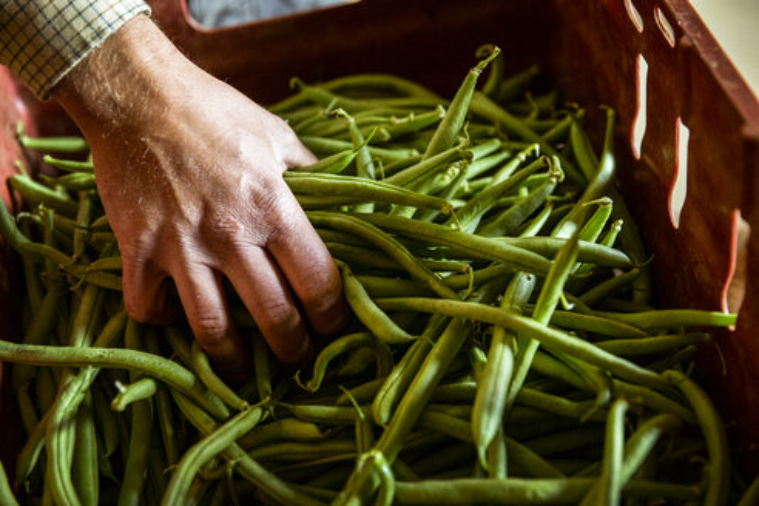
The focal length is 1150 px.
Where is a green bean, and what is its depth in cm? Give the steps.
Position in the image: (532, 332)
Edges: (375, 301), (662, 381)
Apparent size = √((662 - 375)² + (381 - 301)²) = 298 px
Actual size ≈ 12.5 cm
Distance = focal length × actual size / apparent size = 1150 × 12.5 / 298 = 48.2 cm
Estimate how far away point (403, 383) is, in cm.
49.5
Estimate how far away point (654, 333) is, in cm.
52.1
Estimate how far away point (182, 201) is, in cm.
50.3
